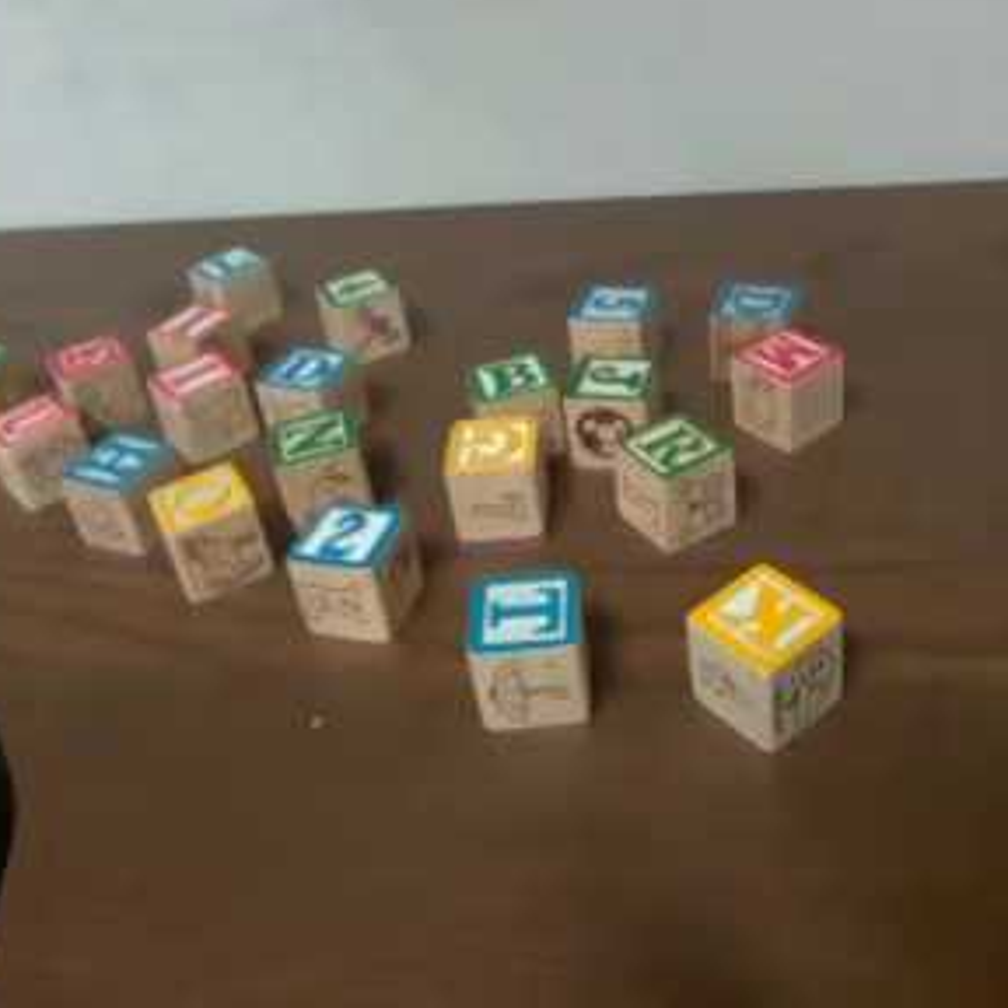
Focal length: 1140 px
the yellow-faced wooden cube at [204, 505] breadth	0.029 m
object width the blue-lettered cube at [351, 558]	0.040 m
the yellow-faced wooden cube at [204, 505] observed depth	0.371 m
